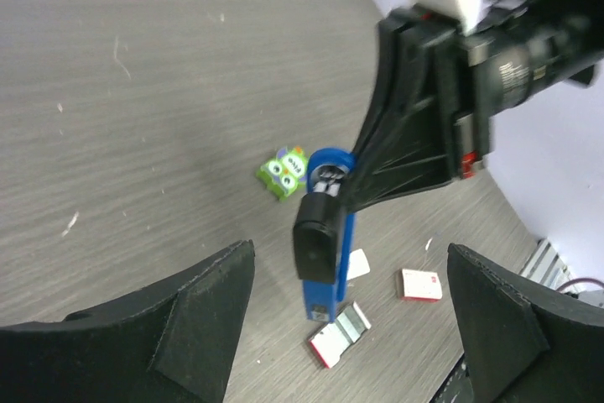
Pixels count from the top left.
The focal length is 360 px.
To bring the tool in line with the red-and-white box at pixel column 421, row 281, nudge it right.
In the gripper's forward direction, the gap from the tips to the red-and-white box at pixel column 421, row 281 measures 6.2 in.
